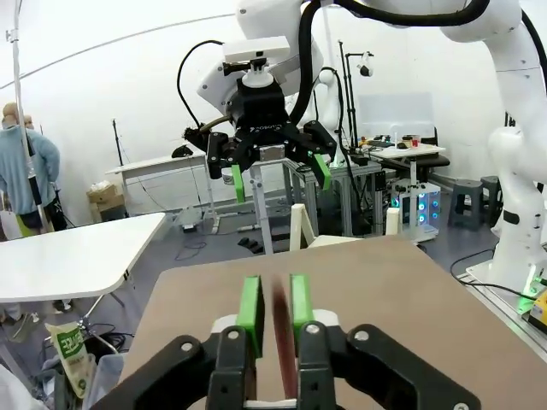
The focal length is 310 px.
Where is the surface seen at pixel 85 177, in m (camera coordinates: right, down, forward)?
(-2.606, -0.459, 3.712)

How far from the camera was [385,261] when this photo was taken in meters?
0.625

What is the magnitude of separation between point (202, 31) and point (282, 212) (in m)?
2.546

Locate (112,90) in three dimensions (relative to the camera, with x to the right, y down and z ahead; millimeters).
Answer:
(-2134, -1571, 3476)

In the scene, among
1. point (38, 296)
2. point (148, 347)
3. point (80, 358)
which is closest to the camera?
point (148, 347)

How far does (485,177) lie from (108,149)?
461.7 centimetres

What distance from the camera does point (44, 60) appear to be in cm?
320.2

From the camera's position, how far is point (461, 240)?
254.4 cm

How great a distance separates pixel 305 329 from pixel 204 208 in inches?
151.72

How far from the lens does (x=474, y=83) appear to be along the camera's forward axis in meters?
2.646

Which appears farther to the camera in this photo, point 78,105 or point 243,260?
point 78,105

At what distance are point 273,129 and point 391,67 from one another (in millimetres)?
4072

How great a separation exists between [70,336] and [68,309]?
3.947ft

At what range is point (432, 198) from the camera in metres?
2.632

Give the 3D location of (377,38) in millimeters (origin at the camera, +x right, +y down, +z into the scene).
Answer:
(1365, -2287, 3536)

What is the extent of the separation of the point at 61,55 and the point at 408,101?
4.409 m

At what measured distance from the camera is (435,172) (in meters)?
3.761

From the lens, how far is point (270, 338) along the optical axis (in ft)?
1.497

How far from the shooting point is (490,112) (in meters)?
2.560

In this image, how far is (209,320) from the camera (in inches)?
20.19

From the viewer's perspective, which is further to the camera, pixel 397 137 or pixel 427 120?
pixel 397 137

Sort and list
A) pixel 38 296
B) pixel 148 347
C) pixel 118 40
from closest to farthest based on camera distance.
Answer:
pixel 148 347 < pixel 38 296 < pixel 118 40

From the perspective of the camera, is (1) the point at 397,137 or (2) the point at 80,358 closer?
(2) the point at 80,358
